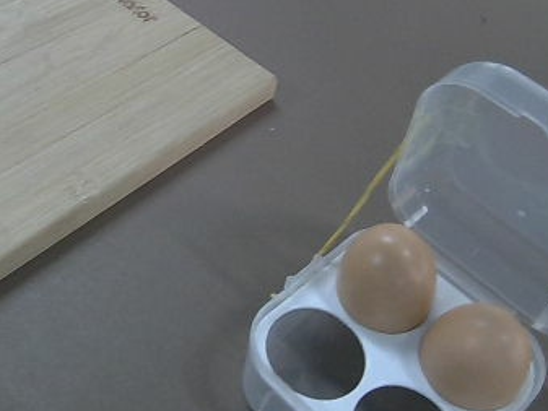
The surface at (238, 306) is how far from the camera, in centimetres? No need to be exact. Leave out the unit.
36
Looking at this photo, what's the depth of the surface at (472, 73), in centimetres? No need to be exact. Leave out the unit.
30
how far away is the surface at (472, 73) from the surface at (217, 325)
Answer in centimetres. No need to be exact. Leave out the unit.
16
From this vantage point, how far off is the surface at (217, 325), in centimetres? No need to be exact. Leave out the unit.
35
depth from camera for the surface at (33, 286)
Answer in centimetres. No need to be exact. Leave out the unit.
35
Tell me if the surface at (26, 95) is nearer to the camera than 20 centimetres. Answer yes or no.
No
